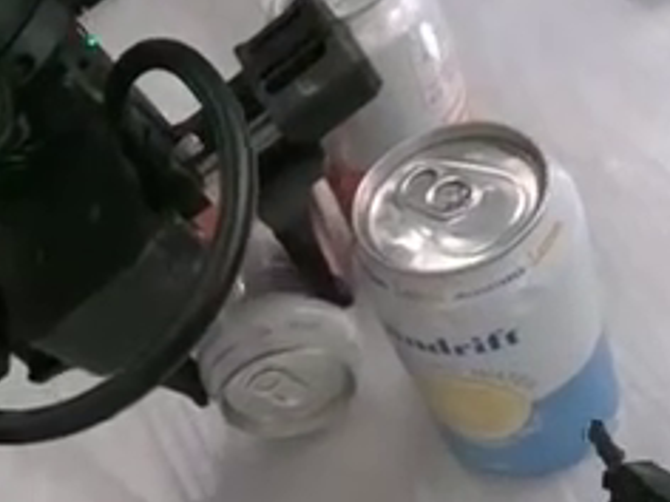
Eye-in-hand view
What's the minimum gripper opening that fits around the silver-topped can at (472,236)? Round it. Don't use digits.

Six centimetres

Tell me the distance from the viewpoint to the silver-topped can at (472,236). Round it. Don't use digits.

Twenty-five centimetres

